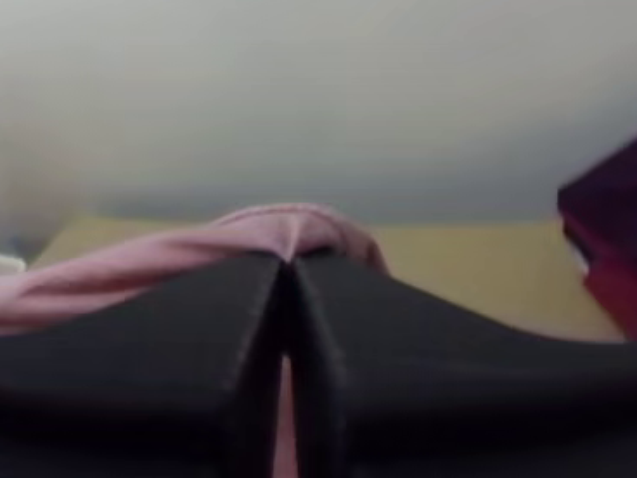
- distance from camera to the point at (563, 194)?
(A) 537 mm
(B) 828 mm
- (A) 537 mm
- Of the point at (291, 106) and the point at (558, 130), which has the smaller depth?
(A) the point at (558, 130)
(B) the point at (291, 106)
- (A) the point at (558, 130)
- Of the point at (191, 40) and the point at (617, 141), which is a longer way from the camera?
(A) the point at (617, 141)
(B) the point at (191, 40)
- (B) the point at (191, 40)
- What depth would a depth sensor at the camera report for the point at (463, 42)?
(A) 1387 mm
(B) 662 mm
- (B) 662 mm
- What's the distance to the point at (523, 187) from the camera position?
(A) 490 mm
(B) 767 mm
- (B) 767 mm
